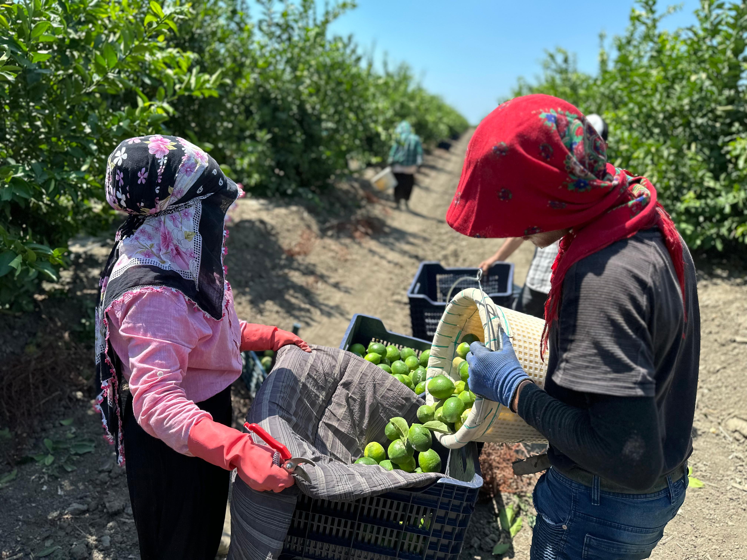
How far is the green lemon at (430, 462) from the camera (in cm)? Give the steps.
Opposite edges: (430, 448), (430, 472)
Actual span ≈ 9.9 cm
Apparent span = 472 − 448 = 24 px
Focal length ≈ 520 px
Depth = focal length × actual span / apparent span = 520 × 9.9 / 24 = 214.5 cm
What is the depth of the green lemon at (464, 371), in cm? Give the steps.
Opposite edges: (465, 360), (465, 383)
Actual span ≈ 10.1 cm
Apparent span = 383 − 360 = 23 px
Depth = focal length × actual span / apparent span = 520 × 10.1 / 23 = 228.3 cm
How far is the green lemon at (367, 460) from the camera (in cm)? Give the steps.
Opposite edges: (355, 460), (378, 463)
Actual span ≈ 9.5 cm
Apparent span = √((378 − 355)² + (463 − 460)²) = 23 px
Depth = focal length × actual span / apparent span = 520 × 9.5 / 23 = 214.8 cm
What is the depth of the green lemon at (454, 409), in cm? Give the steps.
Opposite edges: (453, 396), (453, 423)
Actual span ≈ 11.0 cm
Apparent span = 423 − 396 = 27 px
Depth = focal length × actual span / apparent span = 520 × 11.0 / 27 = 211.9 cm
